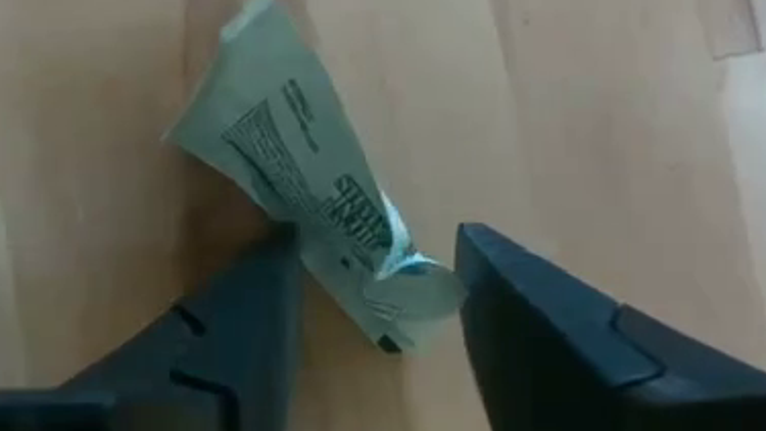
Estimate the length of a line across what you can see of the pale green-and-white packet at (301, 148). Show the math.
Physical span ≈ 5.1 cm
Endpoints: (214, 62), (458, 304)
Apparent span = √((458 − 214)² + (304 − 62)²) = 344 px
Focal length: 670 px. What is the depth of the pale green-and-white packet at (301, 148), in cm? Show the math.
Depth = focal length × physical span ÷ apparent span = 670 × 5.1 ÷ 344 = 9.9 cm
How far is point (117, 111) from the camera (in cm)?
10.4
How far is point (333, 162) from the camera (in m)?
0.093
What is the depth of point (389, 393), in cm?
10.8
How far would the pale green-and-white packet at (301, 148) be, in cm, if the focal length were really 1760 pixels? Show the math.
Depth = focal length × physical span ÷ apparent span = 1760 × 5.1 ÷ 344 = 26.1 cm
